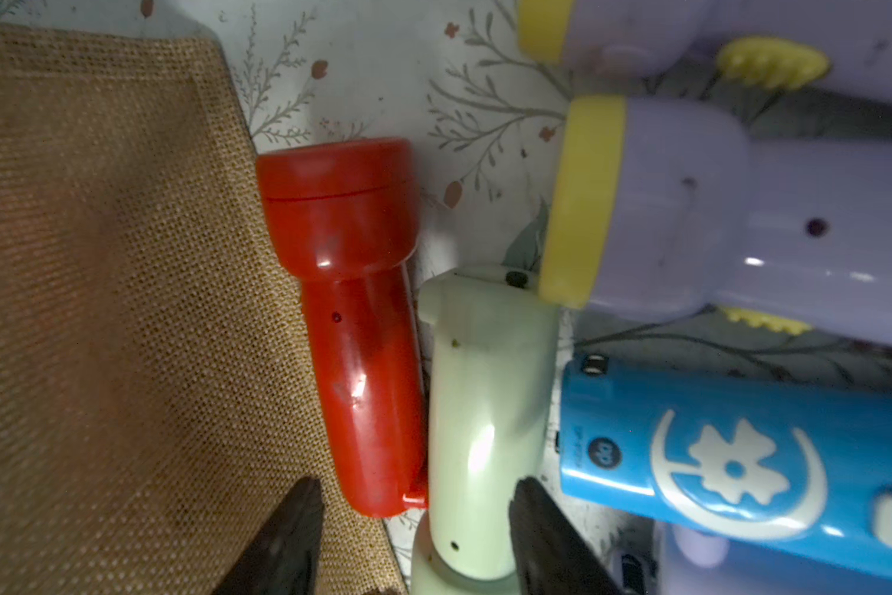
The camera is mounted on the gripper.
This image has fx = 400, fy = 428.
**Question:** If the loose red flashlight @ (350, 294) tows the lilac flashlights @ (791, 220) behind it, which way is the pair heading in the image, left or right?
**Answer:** left

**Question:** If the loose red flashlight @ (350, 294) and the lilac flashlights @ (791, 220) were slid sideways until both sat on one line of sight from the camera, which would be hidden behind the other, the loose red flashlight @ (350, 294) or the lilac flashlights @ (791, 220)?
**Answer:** the loose red flashlight

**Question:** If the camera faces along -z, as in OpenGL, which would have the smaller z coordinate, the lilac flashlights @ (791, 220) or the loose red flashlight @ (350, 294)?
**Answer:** the loose red flashlight

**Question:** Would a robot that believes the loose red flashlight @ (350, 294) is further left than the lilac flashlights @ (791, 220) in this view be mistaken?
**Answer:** no

